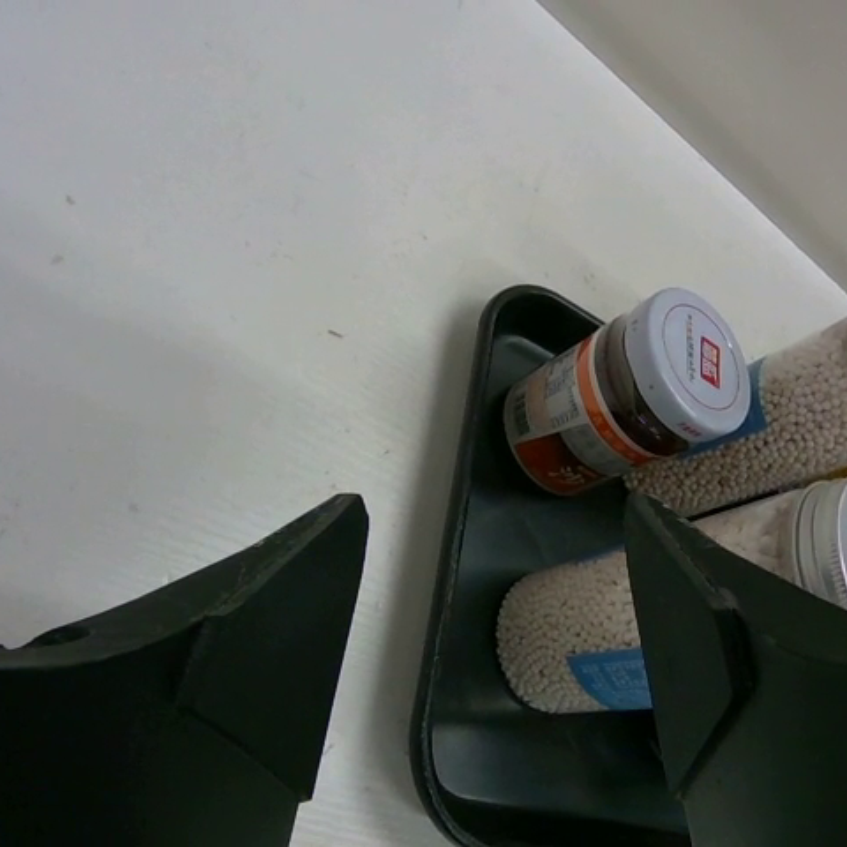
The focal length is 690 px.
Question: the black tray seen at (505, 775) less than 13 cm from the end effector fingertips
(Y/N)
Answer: N

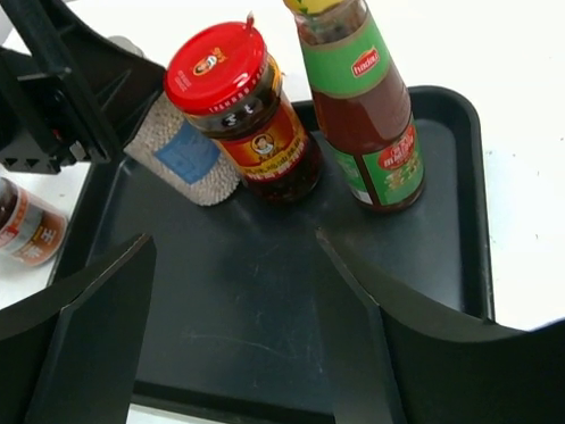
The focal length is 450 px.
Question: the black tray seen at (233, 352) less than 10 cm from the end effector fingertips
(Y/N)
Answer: N

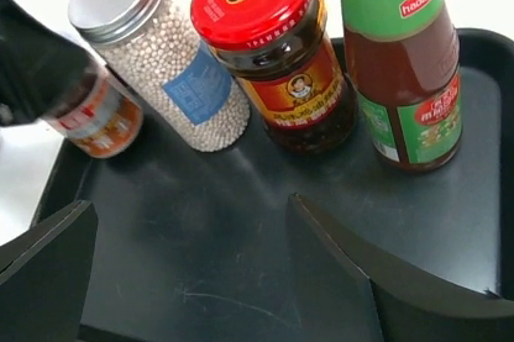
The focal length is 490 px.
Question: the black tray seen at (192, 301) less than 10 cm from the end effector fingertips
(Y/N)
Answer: N

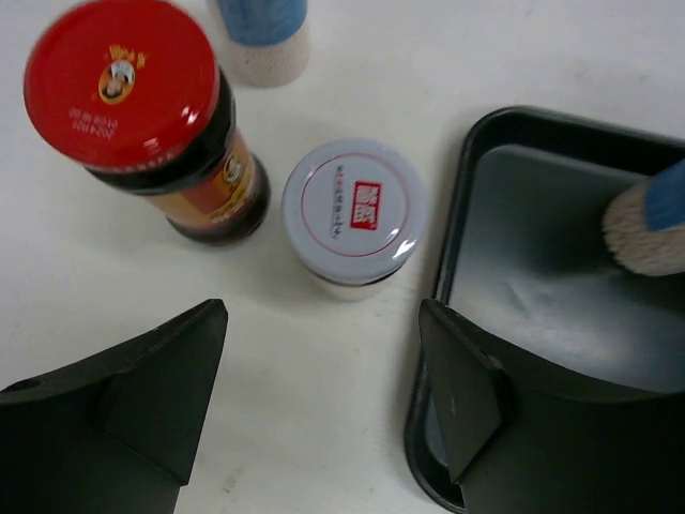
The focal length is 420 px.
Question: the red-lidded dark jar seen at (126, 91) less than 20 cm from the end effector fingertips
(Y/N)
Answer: Y

